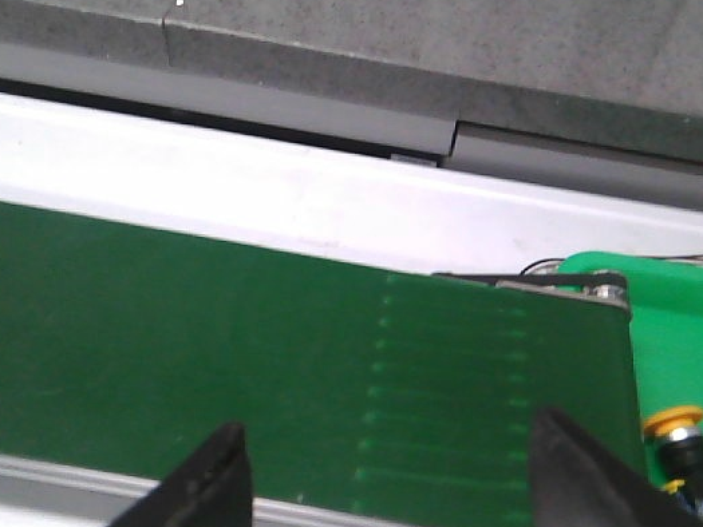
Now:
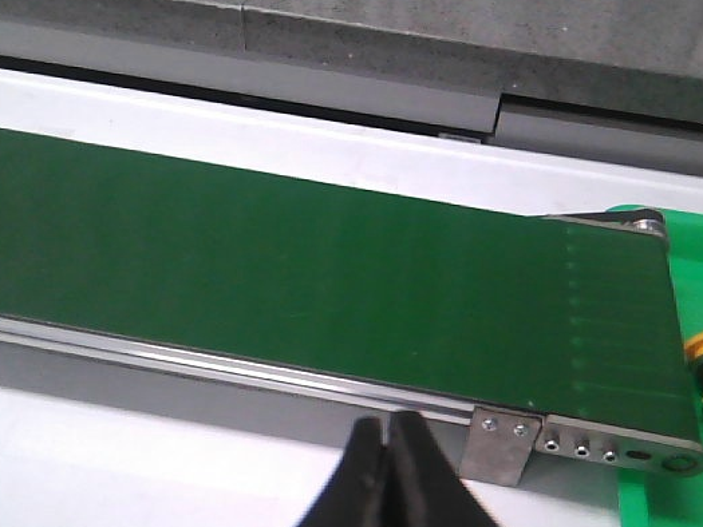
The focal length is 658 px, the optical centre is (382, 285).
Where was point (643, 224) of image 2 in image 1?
[605, 291]
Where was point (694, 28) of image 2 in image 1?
[668, 47]
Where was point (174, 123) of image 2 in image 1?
[93, 145]
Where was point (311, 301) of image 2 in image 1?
[227, 403]
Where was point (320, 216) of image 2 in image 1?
[244, 287]
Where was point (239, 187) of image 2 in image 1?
[150, 252]
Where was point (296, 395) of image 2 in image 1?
hidden
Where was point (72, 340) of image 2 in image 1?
out of view
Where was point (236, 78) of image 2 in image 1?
[163, 92]
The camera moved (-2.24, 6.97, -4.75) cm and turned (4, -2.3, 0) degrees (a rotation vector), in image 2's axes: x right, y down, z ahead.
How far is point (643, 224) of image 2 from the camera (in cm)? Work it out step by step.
Same point in image 1: (605, 291)
Lens distortion: small
Corrected for the turn = (605, 291) rotated by (-4, 2.3, 0) degrees = (636, 337)
Shift in y = 337 − 224 = 113 px
Pixels from centre = 337 − 285 = 52 px
Depth = (focal length × move down − pixels from centre × move ahead) / shift = (658 × 6.97 − 52 × (-4.75)) / 113 = (4586.26 − (-247)) / 113 = 4833.26 / 113 = 42.8 cm
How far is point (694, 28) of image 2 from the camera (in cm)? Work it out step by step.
Same point in image 1: (668, 47)
Lens distortion: small
Corrected for the turn = (668, 47) rotated by (-4, 2.3, 0) degrees = (693, 94)
Shift in y = 94 − 28 = 66 px
Pixels from centre = 94 − 285 = -191 px
Depth = (focal length × move down − pixels from centre × move ahead) / shift = (658 × 6.97 − (-191) × (-4.75)) / 66 = (4586.26 − 907.25) / 66 = 3679.01 / 66 = 55.7 cm
